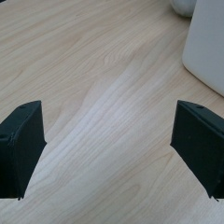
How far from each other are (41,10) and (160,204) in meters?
0.405

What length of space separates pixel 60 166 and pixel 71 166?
0.46 inches

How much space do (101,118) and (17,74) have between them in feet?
0.491

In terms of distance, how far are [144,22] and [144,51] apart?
3.19 inches

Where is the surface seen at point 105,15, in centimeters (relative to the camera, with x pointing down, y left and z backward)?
(-18.0, 1.2, -37.8)

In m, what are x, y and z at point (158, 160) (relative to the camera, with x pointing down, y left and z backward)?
(0.048, -0.046, -0.209)

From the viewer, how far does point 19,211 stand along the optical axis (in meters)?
0.178

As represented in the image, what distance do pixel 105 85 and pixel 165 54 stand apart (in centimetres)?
10.7

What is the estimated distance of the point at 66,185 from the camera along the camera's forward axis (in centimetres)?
19.2

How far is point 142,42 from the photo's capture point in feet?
1.067

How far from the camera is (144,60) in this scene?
30.0 centimetres

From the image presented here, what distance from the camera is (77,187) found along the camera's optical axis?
0.192m

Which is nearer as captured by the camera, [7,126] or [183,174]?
[7,126]

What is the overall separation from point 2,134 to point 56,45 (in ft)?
0.938

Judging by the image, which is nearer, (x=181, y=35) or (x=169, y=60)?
(x=169, y=60)

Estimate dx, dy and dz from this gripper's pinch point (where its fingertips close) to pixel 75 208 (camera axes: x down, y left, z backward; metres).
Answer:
(0.080, 0.031, -0.066)

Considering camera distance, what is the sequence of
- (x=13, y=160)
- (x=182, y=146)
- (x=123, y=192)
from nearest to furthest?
(x=13, y=160) < (x=182, y=146) < (x=123, y=192)

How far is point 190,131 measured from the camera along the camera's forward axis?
0.097 meters

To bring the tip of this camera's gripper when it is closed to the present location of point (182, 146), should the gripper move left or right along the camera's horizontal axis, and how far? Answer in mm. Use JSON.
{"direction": "right", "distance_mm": 36}

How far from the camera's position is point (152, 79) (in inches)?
10.85

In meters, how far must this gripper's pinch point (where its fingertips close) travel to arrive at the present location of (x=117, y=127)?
0.118

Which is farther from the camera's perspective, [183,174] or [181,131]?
[183,174]

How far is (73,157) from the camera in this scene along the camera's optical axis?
8.25 inches

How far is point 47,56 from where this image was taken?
0.309 metres

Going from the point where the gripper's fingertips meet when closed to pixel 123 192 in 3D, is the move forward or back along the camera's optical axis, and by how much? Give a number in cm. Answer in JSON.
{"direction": "forward", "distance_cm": 7.5}

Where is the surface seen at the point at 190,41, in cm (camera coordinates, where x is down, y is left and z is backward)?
(-8.4, -9.3, -25.2)

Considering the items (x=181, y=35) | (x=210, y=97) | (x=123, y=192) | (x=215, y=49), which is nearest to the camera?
(x=123, y=192)
